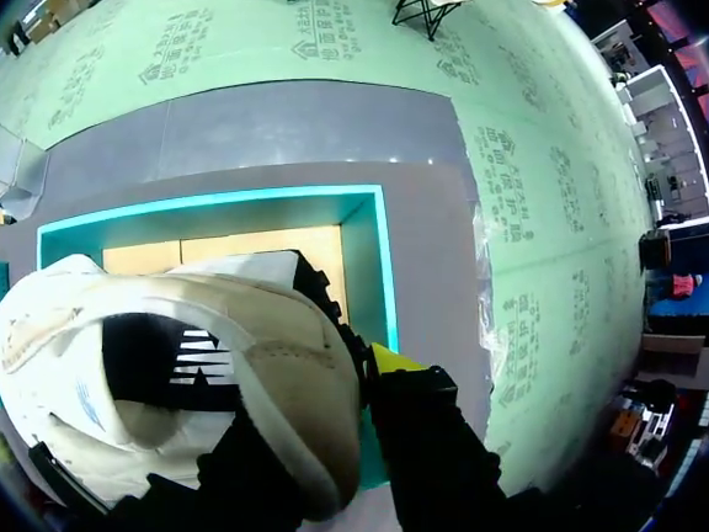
As seen in the photo, which lies farther from the camera: the point at (230, 70) or the box at (368, 257)?

The point at (230, 70)

Say the depth of the point at (366, 255). In cm, please.

23.9 centimetres

Judging from the image, how far is the point at (366, 255) from the box at (368, 257), in cm?

0.6 centimetres

If I'm looking through this camera, how far away is the point at (464, 153), in cm?

133.3 centimetres

Which of the point at (554, 181) and the point at (395, 137) is at the front, depth-wise?

The point at (395, 137)

